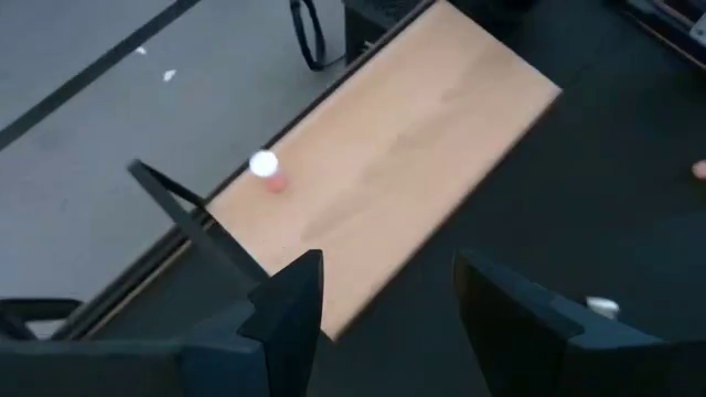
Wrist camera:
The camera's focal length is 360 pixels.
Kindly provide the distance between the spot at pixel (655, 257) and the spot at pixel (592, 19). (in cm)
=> 34.3 centimetres
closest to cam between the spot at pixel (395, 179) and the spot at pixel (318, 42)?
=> the spot at pixel (395, 179)
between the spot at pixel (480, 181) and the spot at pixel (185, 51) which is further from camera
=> the spot at pixel (185, 51)
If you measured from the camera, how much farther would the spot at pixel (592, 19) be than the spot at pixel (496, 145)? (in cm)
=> 9.6 centimetres
